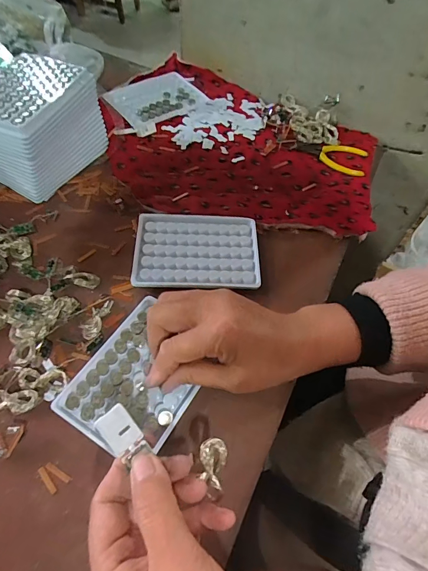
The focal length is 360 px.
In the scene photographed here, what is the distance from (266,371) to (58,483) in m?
0.18

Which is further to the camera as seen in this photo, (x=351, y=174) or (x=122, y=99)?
(x=122, y=99)

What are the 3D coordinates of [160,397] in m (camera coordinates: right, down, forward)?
(-0.045, 0.095, 0.308)

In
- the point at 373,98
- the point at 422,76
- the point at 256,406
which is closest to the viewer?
the point at 256,406

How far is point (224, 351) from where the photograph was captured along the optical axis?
264 millimetres

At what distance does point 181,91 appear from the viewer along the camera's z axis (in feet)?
1.83

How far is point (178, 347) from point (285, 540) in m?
0.22

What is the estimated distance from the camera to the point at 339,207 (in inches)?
17.28

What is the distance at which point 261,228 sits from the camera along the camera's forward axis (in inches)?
16.54

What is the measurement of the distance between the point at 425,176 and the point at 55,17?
622 mm

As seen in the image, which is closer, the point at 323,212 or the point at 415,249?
the point at 323,212

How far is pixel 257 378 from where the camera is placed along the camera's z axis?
0.924 feet

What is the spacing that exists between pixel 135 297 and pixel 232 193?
174 mm

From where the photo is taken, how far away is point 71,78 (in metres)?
0.40

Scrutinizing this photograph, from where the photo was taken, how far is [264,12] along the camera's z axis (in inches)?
18.94

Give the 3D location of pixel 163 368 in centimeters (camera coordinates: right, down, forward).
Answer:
(-3.9, 6.4, 28.0)

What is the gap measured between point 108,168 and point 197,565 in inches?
16.39

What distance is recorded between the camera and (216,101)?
558 mm

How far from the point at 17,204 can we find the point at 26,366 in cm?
21.3

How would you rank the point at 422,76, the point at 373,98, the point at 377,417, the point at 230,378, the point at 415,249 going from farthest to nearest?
the point at 415,249
the point at 373,98
the point at 422,76
the point at 377,417
the point at 230,378

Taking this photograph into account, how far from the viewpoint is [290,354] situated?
284mm

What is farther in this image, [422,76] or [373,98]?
[373,98]

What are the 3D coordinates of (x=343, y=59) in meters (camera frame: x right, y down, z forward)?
(0.174, -0.302, 0.486)
